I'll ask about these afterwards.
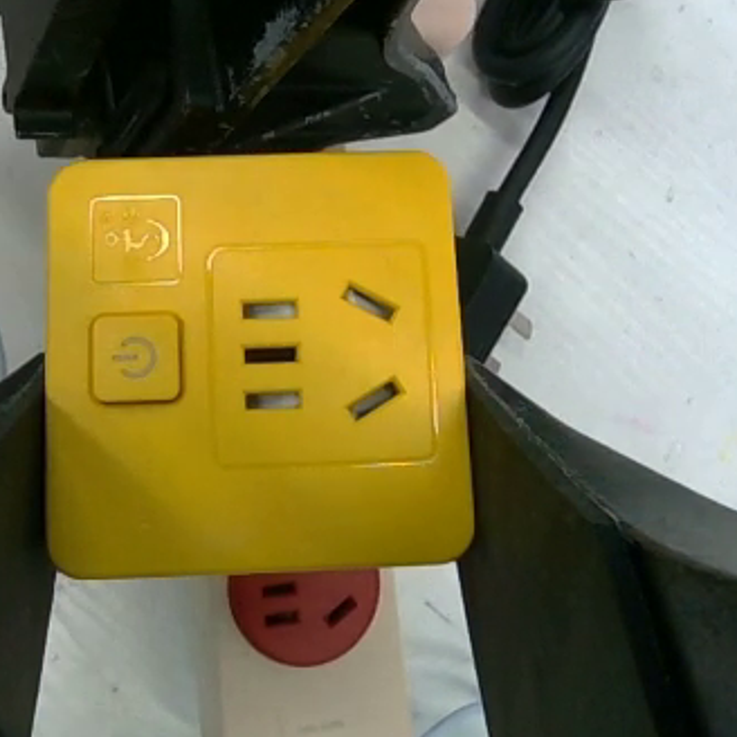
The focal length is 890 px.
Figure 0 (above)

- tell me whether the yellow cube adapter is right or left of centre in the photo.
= left
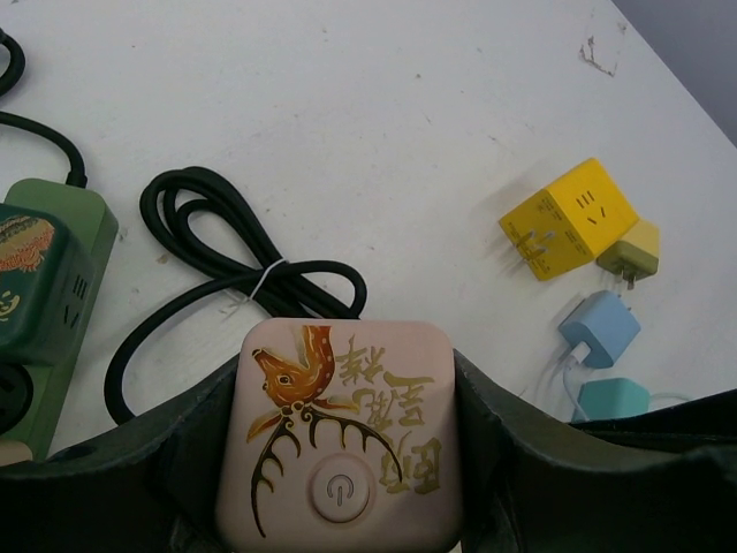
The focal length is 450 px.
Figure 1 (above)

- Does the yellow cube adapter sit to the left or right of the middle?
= right
